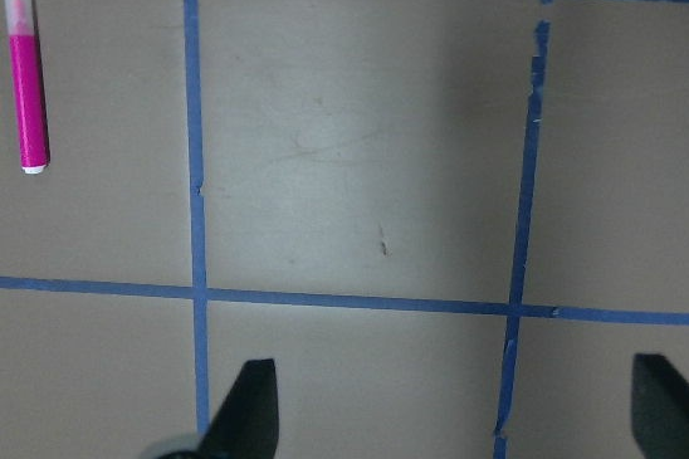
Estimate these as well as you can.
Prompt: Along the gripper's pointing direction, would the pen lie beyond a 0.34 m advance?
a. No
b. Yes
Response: a.

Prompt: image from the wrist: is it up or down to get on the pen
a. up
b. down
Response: a.

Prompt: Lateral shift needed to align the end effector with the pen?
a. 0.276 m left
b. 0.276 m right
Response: a.

